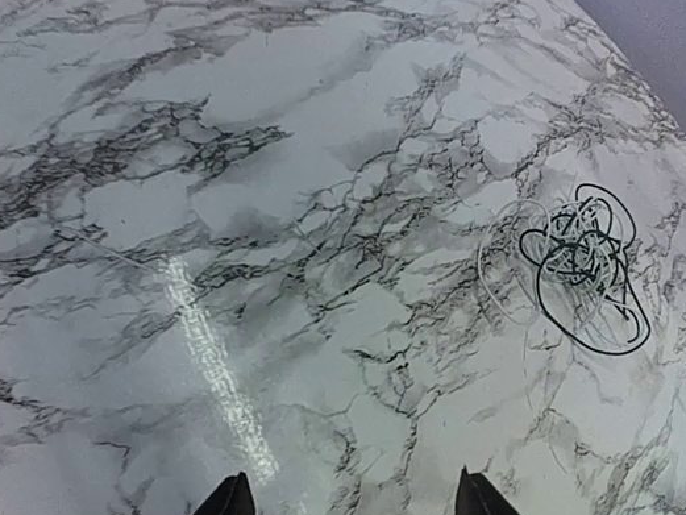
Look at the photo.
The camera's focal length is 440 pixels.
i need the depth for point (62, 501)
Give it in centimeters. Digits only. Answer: 14.5
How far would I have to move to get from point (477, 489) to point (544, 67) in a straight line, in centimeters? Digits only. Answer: 43.7
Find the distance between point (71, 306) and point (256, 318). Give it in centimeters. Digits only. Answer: 9.0
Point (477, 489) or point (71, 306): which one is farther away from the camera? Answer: point (71, 306)
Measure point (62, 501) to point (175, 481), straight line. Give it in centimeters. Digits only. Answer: 5.4
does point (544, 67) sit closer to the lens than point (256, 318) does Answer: No.
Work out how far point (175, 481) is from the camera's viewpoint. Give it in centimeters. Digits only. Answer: 16.5
